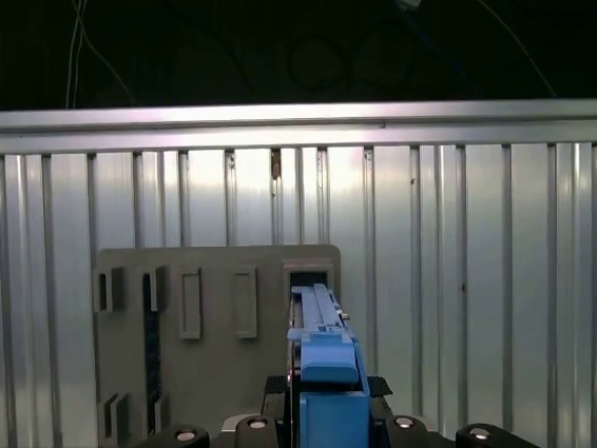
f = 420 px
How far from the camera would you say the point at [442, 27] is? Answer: 1107 millimeters
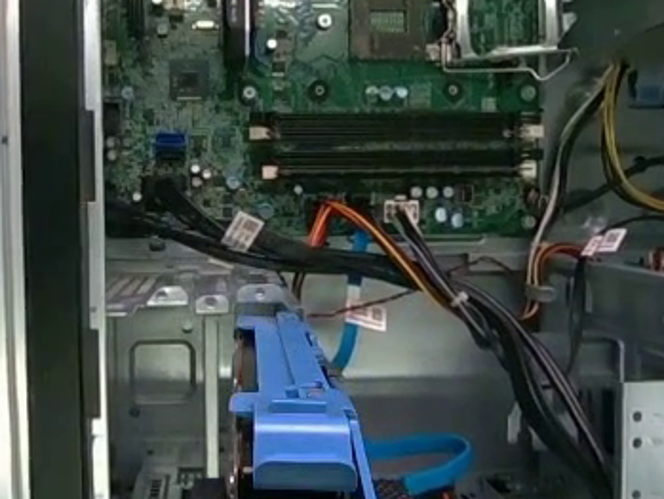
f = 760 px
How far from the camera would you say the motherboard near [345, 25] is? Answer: 416 millimeters
